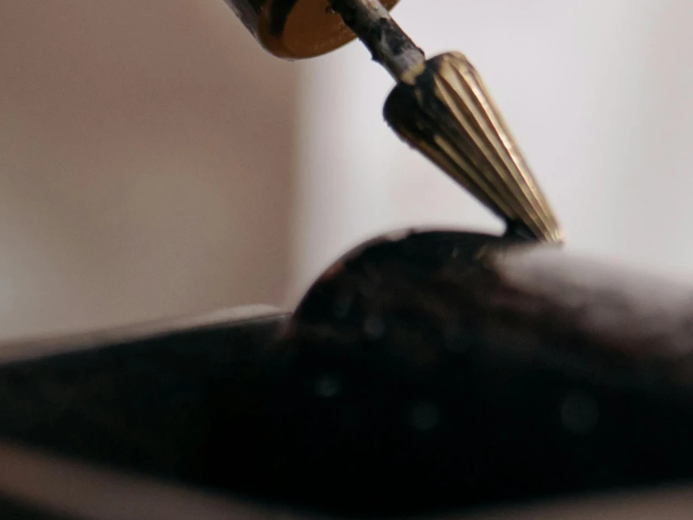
### What distance is the fluted brass tip at [470, 142] from the camera at?
[A] 0.166 metres
[B] 0.111 metres
[A] 0.166 metres

### From the camera, how far is the spot at [65, 394]?
[A] 0.241 metres
[B] 0.154 metres
[B] 0.154 metres

### Range to the spot at [447, 336]?
[A] 0.150 metres
[B] 0.280 metres
[A] 0.150 metres

### How far away from the viewer does the spot at [445, 354] sit?
[A] 0.106 metres
[B] 0.149 metres
[B] 0.149 metres

### If you measured straight from the spot at [447, 336] to the fluted brass tip at [470, 142] with a ruler, what would you get?
[A] 0.021 metres
[B] 0.084 metres
[C] 0.042 metres
[A] 0.021 metres

